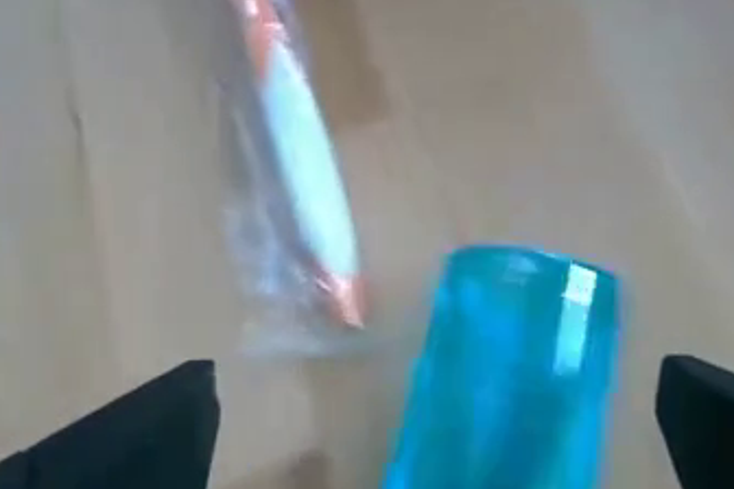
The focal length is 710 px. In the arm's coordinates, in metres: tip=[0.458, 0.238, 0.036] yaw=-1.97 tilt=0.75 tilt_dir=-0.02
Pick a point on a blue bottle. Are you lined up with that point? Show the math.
Blue bottle: pixel (496, 455)
Where the gripper would land if lowered vertically: (477, 397)
Offset right in the image: about 0.002 m
Offset up in the image: about -0.010 m
Image right, in the arm's axes = (cos(yaw), sin(yaw)) = (cos(-1.97), sin(-1.97)) = (-0.389, -0.921)
Image up, in the arm's axes = (-sin(yaw), cos(yaw)) = (0.921, -0.389)
Move = offset right * image right + offset up * image up = 0.002 * (-0.389, -0.921) + (-0.010) * (0.921, -0.389) = (-0.010, 0.002) m
Target = tip + move = (0.458, 0.238) + (-0.010, 0.002) = (0.448, 0.240) m
Length of the move = sqrt((-0.010)^2 + 0.002^2) = 0.010 m
Lined up (within 0.02 m)? 0.010 < 0.02, so yes
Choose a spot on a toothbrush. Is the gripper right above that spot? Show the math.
Toothbrush: pixel (304, 153)
Where the gripper would land if lowered vertically: (477, 397)
Offset right in the image: about -0.041 m
Offset up in the image: about 0.060 m
Image right, in the arm's axes = (cos(yaw), sin(yaw)) = (cos(-1.97), sin(-1.97)) = (-0.389, -0.921)
Image up, in the arm's axes = (-sin(yaw), cos(yaw)) = (0.921, -0.389)
Move = offset right * image right + offset up * image up = -0.041 * (-0.389, -0.921) + 0.060 * (0.921, -0.389) = (0.071, 0.014) m
Target = tip + move = (0.458, 0.238) + (0.071, 0.014) = (0.529, 0.252) m
Length of the move = sqrt(0.071^2 + 0.014^2) = 0.072 m
Lined up (within 0.02 m)? 0.072 >= 0.02, so no
